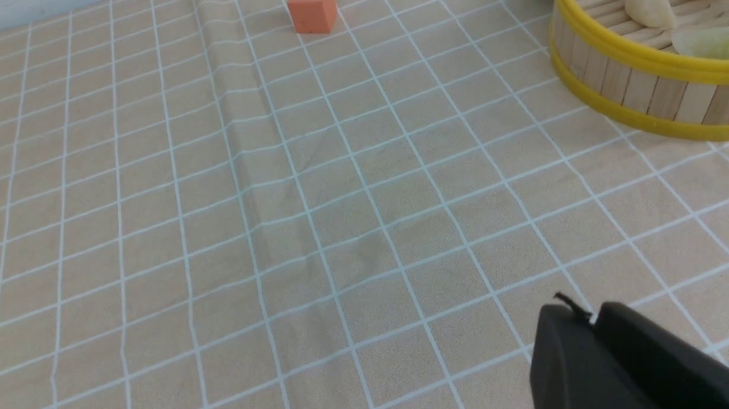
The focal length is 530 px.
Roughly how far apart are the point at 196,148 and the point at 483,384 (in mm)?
310

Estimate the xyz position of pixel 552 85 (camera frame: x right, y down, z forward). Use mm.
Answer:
(155, -99, 443)

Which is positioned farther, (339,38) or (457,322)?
(339,38)

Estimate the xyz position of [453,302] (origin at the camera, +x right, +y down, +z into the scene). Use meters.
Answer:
(0.057, 0.063, 0.341)

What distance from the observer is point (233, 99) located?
0.50 m

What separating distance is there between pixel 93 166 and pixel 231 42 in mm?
185

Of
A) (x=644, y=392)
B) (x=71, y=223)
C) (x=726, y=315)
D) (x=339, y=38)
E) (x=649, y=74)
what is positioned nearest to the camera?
(x=644, y=392)

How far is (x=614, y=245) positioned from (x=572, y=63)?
0.16 m

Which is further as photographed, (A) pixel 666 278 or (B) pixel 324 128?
(B) pixel 324 128

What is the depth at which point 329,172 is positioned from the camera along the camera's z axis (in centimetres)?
42.7

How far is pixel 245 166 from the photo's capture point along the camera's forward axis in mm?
445

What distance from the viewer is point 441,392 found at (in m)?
0.31

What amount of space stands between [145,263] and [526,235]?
277 mm

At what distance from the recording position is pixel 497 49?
1.581 feet

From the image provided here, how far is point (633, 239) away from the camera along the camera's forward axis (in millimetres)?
347

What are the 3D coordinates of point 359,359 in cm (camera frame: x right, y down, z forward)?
(-0.3, 9.6, 32.9)

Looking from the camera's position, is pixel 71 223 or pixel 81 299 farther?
pixel 71 223

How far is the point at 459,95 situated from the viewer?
455 millimetres

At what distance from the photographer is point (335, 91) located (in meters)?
0.48

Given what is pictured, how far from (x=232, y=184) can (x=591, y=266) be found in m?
0.28

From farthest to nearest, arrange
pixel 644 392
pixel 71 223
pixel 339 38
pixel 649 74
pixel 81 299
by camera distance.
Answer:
pixel 339 38
pixel 71 223
pixel 81 299
pixel 649 74
pixel 644 392

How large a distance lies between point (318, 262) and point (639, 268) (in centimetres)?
20.9

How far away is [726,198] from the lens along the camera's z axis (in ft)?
1.16
